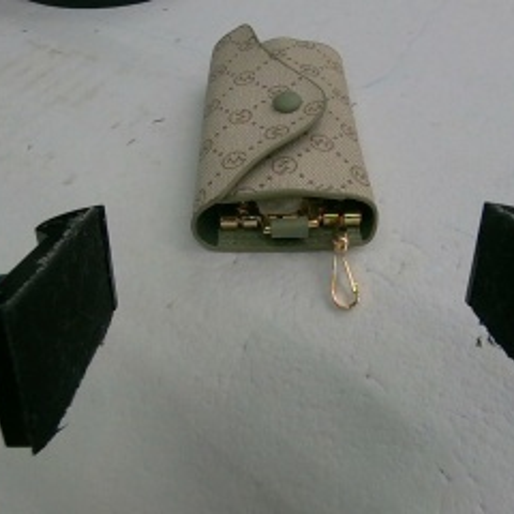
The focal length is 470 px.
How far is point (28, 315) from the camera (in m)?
0.071
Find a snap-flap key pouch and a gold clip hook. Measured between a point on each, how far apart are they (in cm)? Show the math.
Snap-flap key pouch: at (283, 200), depth ≈ 15.3 cm
Gold clip hook: at (341, 240), depth ≈ 15.9 cm
Gap across the image ≈ 2.4 cm
Depth gap = 15.9 - 15.3 = 0.6 cm
Distance = √(gap across the image² + depth gap²) = √(2.4² + 0.6²) = 2.5 cm
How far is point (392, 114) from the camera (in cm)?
21.3
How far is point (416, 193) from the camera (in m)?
0.181
